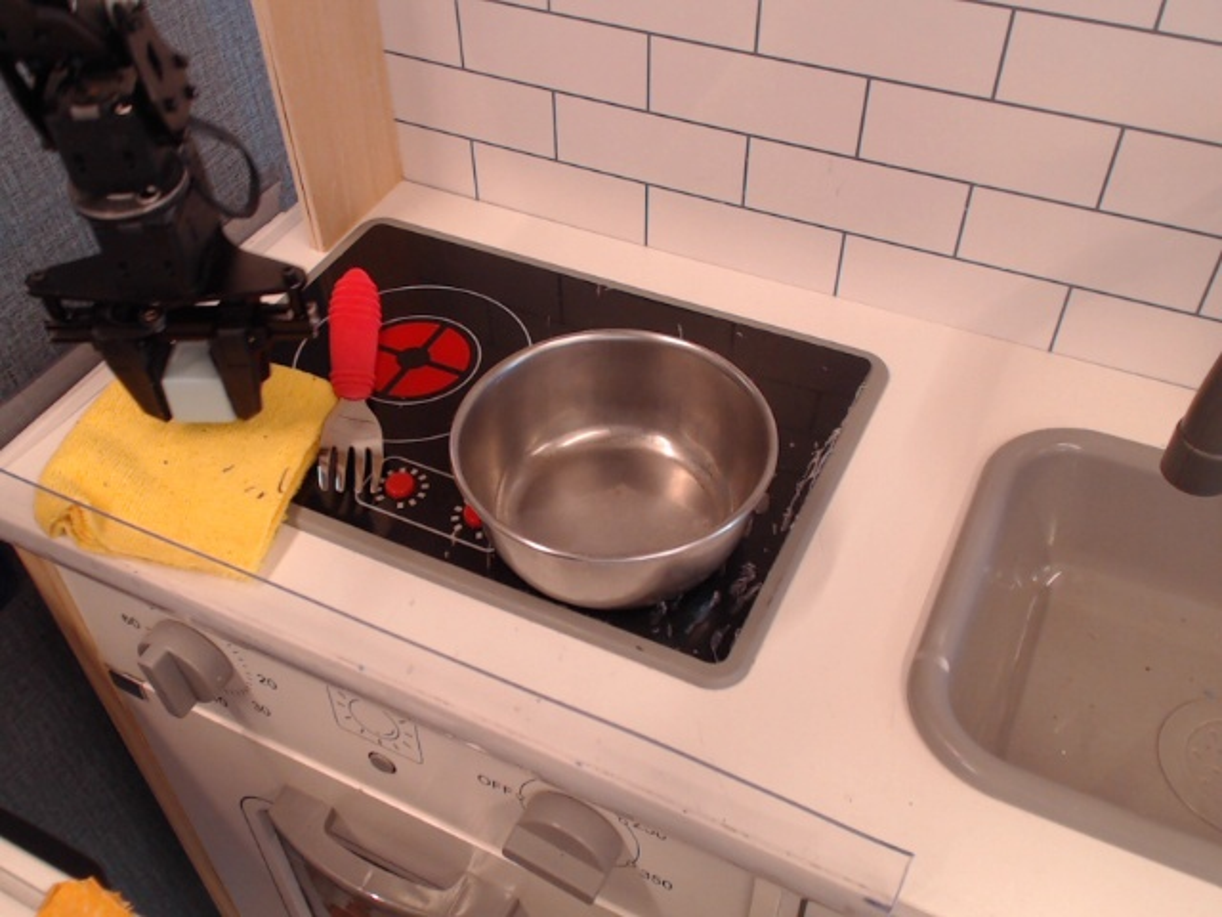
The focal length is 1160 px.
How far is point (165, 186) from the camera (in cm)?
39.4
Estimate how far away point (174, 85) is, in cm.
38.7
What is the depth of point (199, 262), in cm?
42.8
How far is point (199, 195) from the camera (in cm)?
43.0
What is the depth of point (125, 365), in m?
0.45
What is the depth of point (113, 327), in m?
0.44
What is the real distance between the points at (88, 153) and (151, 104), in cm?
2.8
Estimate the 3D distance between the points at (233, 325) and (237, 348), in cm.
0.9
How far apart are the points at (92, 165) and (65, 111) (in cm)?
2.0
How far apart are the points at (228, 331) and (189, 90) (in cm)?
8.6
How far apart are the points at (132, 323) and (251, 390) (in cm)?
5.0
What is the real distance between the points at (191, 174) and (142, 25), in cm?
7.2
